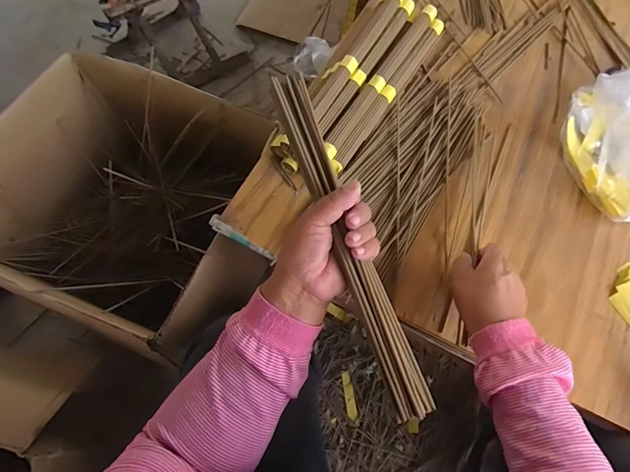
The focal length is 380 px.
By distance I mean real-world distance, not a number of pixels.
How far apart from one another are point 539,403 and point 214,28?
1.370 metres

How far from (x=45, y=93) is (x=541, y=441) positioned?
78.8cm

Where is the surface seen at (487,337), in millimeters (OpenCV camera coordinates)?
(154, 90, 326)

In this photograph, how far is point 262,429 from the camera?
33.9 centimetres

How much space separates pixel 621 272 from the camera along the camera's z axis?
43.4 centimetres

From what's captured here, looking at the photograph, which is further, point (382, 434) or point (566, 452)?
point (382, 434)

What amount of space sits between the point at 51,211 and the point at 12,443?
1.424 feet

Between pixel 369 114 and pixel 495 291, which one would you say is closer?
pixel 495 291

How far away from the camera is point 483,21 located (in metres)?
0.587

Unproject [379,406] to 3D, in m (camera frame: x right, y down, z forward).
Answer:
(0.137, 0.353, 0.780)

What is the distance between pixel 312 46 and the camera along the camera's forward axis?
1101mm

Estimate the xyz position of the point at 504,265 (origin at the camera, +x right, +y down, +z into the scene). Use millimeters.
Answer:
(189, 29, 364)

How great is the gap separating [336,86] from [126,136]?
0.474 m

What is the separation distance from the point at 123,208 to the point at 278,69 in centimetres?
68.0

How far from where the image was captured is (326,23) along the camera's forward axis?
45.30 inches

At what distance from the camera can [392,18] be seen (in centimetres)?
54.4

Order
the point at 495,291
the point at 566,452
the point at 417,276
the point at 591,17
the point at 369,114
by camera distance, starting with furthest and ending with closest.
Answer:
the point at 591,17 → the point at 369,114 → the point at 417,276 → the point at 495,291 → the point at 566,452

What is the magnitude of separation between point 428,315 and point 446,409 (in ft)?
1.469

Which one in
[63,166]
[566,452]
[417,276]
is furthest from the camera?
[63,166]

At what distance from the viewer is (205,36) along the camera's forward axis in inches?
44.17

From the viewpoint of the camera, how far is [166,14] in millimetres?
1163

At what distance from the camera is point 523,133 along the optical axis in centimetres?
51.2
